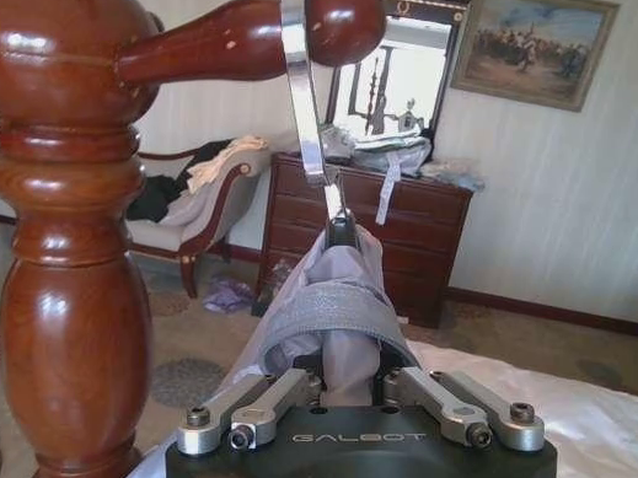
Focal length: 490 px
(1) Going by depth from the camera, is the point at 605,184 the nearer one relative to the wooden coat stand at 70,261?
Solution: no
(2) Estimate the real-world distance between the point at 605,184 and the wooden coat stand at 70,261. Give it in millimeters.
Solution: roughly 3557 mm
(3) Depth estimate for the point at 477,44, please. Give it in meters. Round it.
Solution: roughly 2.99 m
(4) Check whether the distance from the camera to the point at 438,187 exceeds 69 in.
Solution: yes
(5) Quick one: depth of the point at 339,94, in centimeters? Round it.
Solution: roughly 315 cm
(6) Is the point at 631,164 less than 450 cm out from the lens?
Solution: yes
